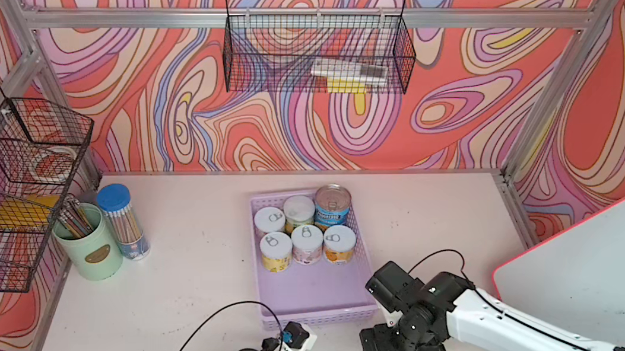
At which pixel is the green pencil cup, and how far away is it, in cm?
(81, 232), 93.7 cm
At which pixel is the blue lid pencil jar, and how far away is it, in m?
(114, 201), 0.901 m
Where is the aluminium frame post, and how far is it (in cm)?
(596, 30), 91.6 cm
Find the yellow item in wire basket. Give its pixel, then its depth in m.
(29, 212), 0.725 m
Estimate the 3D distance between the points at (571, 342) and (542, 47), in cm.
76.8
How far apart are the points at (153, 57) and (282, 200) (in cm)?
44.6
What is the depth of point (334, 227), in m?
1.03
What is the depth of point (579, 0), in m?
0.90
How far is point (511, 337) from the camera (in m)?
0.51
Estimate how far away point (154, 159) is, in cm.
122.9
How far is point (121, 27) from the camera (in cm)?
94.6
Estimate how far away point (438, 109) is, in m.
1.12
